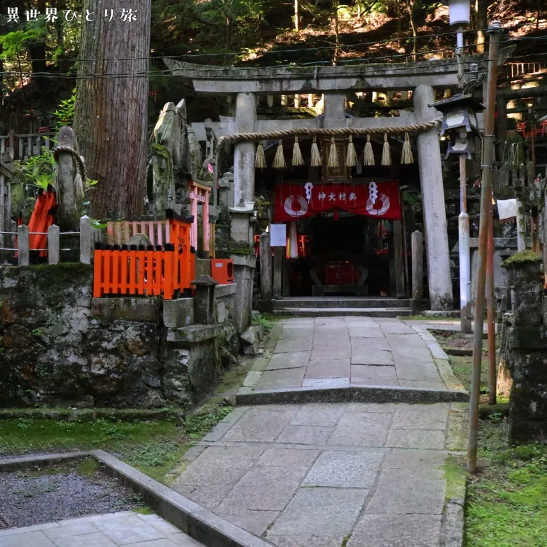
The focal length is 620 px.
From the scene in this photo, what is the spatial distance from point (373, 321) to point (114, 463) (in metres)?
8.24

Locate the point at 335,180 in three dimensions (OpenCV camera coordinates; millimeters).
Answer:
(1616, -2411, 16141)

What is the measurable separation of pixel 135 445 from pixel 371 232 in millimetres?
17360

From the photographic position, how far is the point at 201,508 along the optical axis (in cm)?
514

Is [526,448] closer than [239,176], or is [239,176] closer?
[526,448]

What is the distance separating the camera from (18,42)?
18188 mm

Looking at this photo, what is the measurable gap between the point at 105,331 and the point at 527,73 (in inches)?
889

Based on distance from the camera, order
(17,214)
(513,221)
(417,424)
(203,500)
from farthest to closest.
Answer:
1. (513,221)
2. (17,214)
3. (417,424)
4. (203,500)

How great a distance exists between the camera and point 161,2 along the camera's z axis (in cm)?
2194

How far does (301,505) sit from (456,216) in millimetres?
15180

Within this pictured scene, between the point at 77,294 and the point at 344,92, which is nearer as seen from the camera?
the point at 77,294

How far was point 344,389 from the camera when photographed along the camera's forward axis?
8328mm

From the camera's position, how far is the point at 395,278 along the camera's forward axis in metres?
19.0

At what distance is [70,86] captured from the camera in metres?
23.7

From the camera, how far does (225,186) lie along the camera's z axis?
13352 mm

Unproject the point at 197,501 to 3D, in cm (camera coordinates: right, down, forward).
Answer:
(-65, 195, 532)

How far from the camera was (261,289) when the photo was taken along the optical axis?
629 inches

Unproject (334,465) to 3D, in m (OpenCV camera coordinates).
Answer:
(0.59, 1.86, 6.06)

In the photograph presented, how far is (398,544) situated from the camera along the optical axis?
4.28m

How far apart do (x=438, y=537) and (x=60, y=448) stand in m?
4.37

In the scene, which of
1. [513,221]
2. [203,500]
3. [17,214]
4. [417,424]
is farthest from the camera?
[513,221]

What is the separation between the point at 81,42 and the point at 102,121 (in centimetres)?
164

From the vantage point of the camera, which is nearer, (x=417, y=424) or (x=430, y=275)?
(x=417, y=424)
